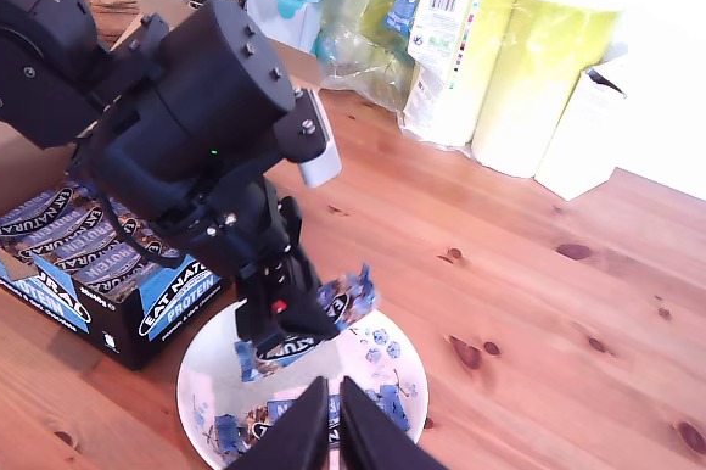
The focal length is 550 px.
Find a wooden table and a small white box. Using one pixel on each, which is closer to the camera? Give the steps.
Wooden table: at (536, 325), depth ≈ 54.1 cm
Small white box: at (578, 129), depth ≈ 64.7 cm
Depths: 54.1 < 64.7
Answer: wooden table
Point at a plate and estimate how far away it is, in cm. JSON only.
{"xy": [201, 373], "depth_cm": 43.6}
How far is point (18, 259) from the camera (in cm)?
44.1
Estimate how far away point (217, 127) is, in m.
0.255
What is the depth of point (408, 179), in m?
0.699
